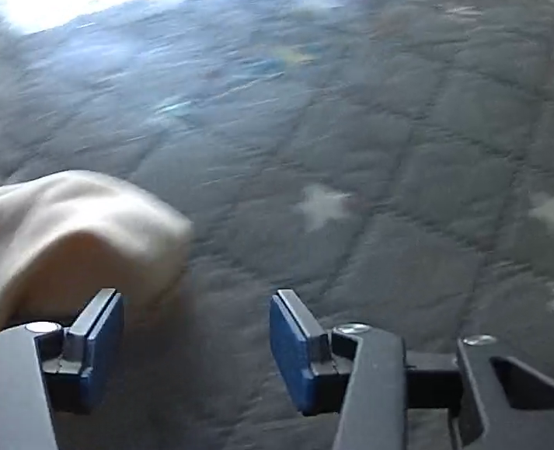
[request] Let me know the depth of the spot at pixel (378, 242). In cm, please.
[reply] 22.6
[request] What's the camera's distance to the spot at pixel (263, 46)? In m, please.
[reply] 0.312
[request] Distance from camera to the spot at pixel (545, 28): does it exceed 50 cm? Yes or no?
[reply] no
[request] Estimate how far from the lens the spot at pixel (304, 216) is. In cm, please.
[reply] 23.5
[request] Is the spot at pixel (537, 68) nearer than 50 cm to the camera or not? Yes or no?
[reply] yes
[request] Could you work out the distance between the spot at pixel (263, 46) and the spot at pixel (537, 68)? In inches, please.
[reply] 6.2
